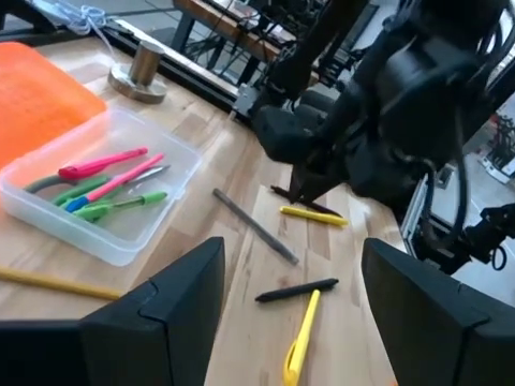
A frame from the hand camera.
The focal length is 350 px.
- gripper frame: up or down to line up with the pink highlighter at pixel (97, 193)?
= down
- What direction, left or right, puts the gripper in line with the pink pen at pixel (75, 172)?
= left
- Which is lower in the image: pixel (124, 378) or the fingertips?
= pixel (124, 378)
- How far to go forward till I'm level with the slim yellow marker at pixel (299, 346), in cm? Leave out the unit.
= 17.4
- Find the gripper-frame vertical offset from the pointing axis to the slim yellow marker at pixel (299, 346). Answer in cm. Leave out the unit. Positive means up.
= -20.2
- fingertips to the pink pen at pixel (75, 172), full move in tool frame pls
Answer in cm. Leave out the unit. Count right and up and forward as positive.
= [-20.5, -4.1, 23.9]
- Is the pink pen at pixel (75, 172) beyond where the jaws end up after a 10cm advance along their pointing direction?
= yes
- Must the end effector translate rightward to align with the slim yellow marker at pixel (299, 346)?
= yes
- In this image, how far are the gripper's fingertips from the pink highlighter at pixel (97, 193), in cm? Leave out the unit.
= 29.0
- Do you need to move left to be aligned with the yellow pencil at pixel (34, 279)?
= yes
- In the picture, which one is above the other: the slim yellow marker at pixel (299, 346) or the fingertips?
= the fingertips
